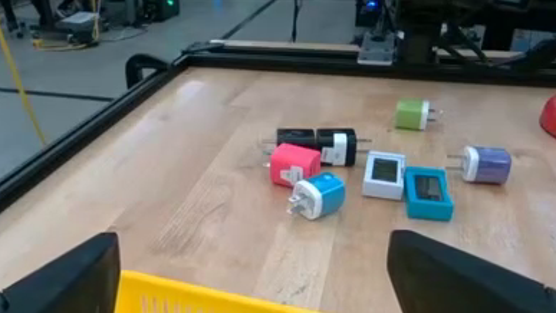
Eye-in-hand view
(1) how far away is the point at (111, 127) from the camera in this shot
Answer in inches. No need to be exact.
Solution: ~23 in
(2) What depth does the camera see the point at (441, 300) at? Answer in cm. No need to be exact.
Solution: ~9 cm
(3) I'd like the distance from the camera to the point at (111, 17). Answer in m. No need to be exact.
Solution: ~4.51 m
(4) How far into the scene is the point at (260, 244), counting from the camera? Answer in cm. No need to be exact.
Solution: ~37 cm
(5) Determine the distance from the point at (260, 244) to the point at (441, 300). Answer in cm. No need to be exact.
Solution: ~29 cm
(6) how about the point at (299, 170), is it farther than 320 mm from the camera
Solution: yes
